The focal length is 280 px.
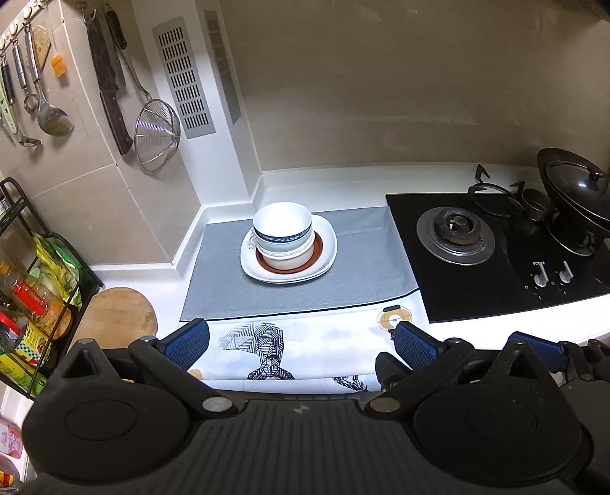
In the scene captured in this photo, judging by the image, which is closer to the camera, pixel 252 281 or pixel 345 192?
pixel 252 281

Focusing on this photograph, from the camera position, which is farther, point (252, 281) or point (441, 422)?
point (252, 281)

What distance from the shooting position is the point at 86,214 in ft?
1.70

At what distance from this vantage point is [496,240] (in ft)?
1.93

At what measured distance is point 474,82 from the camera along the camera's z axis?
56.6 centimetres

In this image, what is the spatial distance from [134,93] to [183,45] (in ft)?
0.49

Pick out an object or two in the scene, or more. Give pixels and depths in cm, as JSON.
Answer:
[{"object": "grey mat", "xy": [366, 273], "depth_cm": 57.9}, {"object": "black stove", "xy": [496, 251], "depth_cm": 56.6}, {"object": "white counter", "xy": [313, 187], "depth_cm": 84.0}]

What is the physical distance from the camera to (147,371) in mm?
74

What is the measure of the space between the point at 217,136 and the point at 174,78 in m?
0.18

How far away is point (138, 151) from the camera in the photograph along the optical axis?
46.3 cm

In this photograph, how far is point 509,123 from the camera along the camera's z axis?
2.052ft

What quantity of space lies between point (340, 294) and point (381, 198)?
1.108 ft

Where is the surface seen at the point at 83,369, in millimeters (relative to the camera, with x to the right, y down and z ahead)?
(-75, 39, 72)

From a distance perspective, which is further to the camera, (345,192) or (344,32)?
(345,192)

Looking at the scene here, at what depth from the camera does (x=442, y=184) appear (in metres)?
0.77

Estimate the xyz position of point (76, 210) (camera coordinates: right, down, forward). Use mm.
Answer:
(-527, -109, 508)

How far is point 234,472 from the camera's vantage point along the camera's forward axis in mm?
40

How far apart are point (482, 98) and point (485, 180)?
25.7cm
